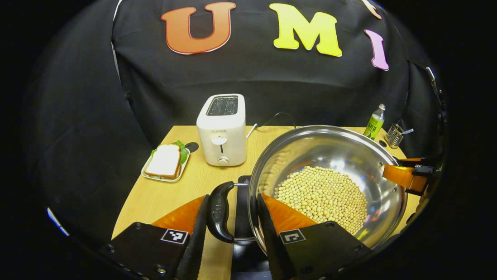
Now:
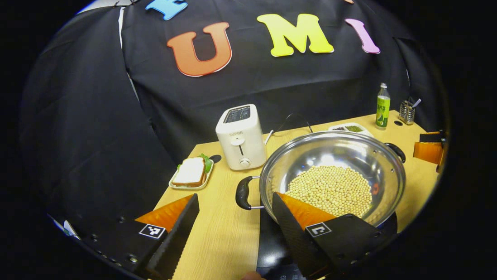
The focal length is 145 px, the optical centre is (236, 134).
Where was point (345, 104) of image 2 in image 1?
[338, 111]
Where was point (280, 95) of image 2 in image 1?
[272, 88]
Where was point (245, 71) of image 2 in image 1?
[240, 56]
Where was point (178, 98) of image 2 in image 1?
[159, 76]
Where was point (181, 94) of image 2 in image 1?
[163, 71]
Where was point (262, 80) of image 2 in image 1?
[257, 69]
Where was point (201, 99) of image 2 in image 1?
[184, 80]
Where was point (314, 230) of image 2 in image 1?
on the gripper
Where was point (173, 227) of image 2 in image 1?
on the gripper
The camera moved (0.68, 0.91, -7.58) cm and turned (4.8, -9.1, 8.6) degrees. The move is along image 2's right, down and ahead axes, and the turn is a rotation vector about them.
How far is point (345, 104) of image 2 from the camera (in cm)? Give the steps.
Same point in image 1: (338, 111)
Lens distortion: too large to triangulate
Depth ~ 62.2 cm
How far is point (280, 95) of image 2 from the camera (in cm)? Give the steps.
Same point in image 1: (272, 88)
Lens distortion: too large to triangulate
Depth ~ 64.4 cm
